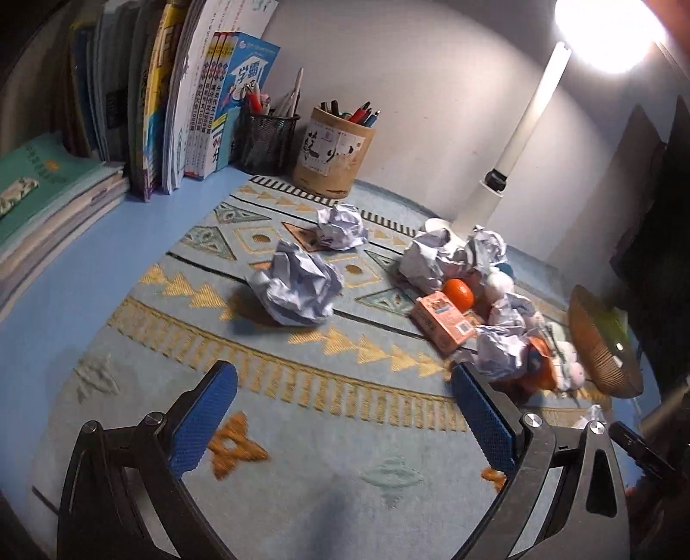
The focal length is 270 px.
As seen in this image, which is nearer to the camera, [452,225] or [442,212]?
[452,225]

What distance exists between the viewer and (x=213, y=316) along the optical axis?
176 millimetres

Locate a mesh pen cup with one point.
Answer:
(265,138)

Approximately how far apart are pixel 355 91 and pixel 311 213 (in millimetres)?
228

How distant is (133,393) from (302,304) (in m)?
0.130

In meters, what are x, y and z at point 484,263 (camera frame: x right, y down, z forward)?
(0.165, -0.028, 0.275)

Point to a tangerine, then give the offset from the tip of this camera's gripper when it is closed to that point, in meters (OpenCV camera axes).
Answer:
(459, 294), offset (0.122, -0.028, 0.124)

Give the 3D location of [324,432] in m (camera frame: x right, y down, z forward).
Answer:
(-0.010, 0.089, 0.145)

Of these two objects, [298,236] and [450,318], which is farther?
[298,236]

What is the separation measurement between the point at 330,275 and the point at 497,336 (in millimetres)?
139

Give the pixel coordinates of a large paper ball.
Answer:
(298, 289)

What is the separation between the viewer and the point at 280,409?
14.7cm

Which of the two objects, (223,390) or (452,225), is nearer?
(223,390)

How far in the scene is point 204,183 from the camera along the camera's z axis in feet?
1.002

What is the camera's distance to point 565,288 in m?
0.495

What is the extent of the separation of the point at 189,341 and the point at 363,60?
1.446 ft

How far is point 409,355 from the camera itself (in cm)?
21.3

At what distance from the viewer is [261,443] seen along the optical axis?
0.127 m

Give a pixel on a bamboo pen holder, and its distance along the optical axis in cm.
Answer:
(334, 157), 33.2 cm

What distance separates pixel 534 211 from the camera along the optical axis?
0.417 m

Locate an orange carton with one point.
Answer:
[442, 321]

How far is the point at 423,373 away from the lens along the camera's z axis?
20.3cm
